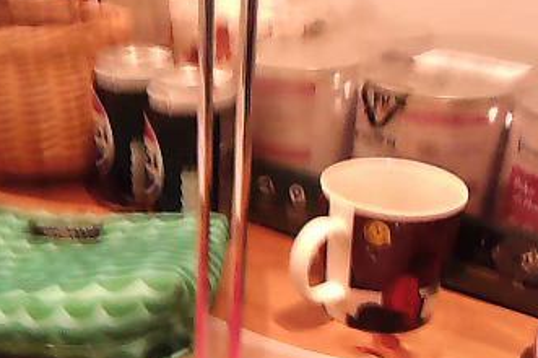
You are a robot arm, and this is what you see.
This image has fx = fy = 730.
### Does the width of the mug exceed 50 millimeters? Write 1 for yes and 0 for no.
1

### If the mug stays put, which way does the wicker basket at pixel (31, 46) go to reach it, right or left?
right

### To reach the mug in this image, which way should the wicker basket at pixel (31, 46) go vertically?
down

